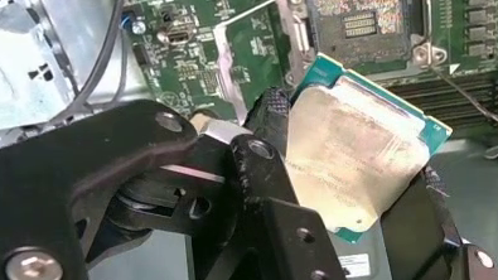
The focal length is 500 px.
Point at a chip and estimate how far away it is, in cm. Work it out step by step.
Location: (358, 19)
Opposite edges: (312, 29), (407, 17)
Size in the image = sqrt((407 - 312)^2 + (29 - 17)^2) = 96 px
Actual size: about 5.7 cm
Distance = focal length * actual size / size in the image = 500 * 5.7 / 96 = 29.7 cm
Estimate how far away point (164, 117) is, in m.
0.10
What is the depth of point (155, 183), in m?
0.10
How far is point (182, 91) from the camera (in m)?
0.33
